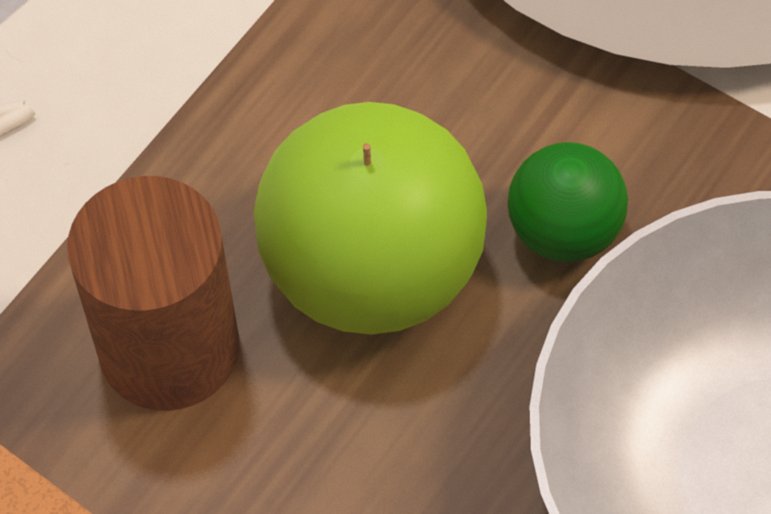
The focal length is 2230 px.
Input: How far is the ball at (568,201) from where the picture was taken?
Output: 772 mm
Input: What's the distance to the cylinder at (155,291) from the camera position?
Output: 717 mm
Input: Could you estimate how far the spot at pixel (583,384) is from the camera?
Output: 758 mm
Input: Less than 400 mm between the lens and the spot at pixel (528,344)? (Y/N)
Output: N
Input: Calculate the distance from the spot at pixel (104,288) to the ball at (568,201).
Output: 165 mm
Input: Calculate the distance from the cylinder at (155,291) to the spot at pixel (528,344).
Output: 146 mm
